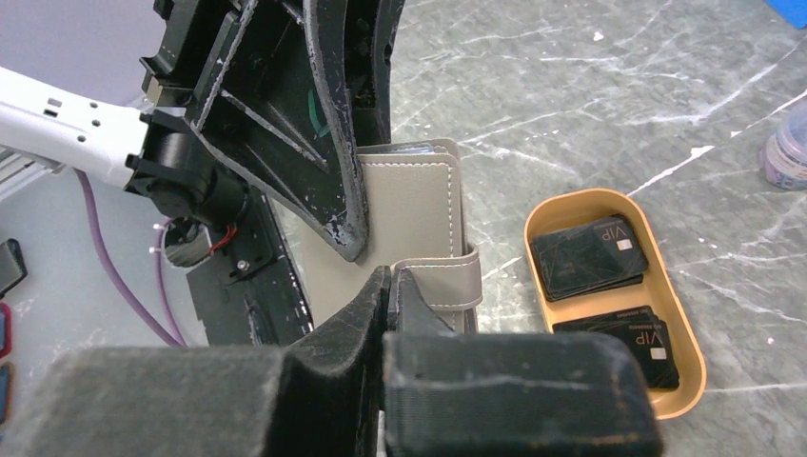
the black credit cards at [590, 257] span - 89 mm.
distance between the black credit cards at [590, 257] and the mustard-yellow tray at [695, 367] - 113 mm.
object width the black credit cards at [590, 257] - 62 mm.
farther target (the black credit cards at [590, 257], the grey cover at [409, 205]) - The black credit cards.
